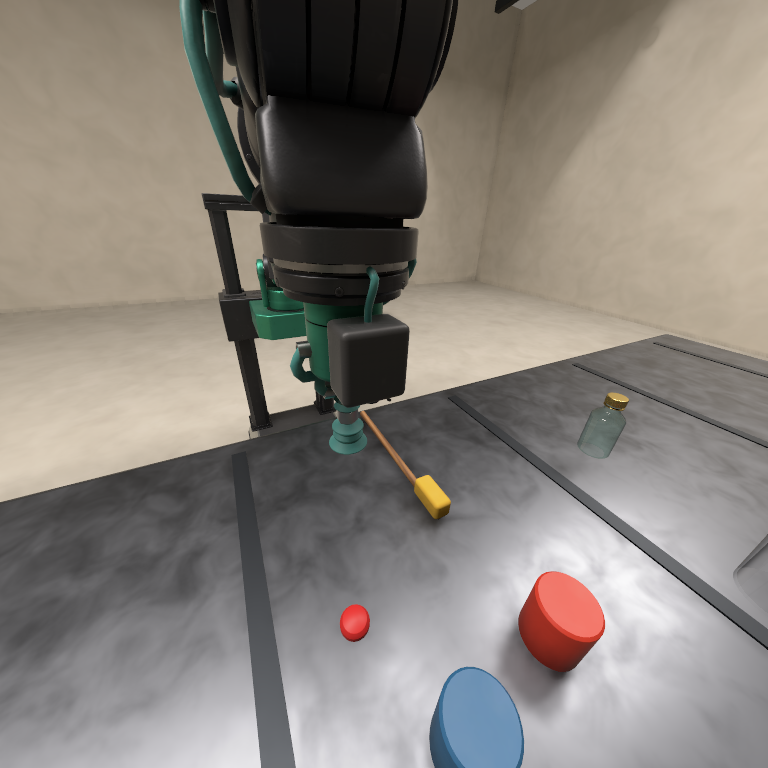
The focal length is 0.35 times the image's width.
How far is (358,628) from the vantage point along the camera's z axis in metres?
0.307

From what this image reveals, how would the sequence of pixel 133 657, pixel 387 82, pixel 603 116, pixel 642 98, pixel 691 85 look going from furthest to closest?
1. pixel 603 116
2. pixel 642 98
3. pixel 691 85
4. pixel 133 657
5. pixel 387 82

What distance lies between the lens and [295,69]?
91mm

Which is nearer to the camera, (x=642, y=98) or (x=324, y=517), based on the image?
(x=324, y=517)

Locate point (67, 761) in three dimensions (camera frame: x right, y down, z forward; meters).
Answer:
(-0.249, 0.297, 0.235)

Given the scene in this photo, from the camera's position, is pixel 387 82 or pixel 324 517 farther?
pixel 324 517

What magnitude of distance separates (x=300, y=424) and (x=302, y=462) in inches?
42.40

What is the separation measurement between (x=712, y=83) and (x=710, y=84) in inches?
0.61

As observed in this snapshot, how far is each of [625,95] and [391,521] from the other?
20.155 ft

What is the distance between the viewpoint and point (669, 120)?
3.592m

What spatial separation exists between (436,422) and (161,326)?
4.021 meters

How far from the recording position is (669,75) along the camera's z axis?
138.56 inches

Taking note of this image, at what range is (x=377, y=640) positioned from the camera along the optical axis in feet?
1.012

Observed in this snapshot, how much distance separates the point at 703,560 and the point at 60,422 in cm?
290.3

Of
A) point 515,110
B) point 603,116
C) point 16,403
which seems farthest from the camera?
point 515,110

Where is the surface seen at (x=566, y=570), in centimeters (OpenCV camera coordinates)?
(23.1, 23.6, 37.7)

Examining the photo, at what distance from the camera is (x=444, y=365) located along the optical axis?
283.2 centimetres

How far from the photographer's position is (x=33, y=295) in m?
3.780

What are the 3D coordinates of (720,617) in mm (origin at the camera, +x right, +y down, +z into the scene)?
(380, 264, 337)

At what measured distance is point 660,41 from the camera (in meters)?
3.530

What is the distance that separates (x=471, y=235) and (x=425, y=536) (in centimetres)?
701.2

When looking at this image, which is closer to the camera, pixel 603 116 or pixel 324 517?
pixel 324 517

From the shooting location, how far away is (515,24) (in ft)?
16.023
